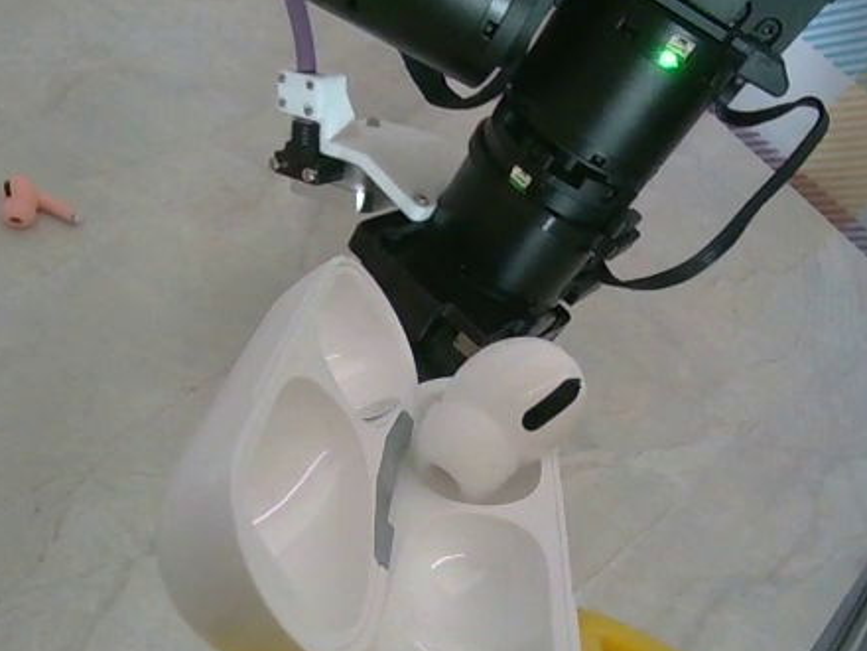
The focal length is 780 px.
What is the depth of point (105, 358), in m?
0.311
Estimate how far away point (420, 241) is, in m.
0.273
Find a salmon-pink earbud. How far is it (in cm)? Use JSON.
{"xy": [24, 200], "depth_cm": 32.8}
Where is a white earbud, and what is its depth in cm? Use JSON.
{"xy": [511, 403], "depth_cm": 8.8}
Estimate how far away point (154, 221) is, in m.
0.364
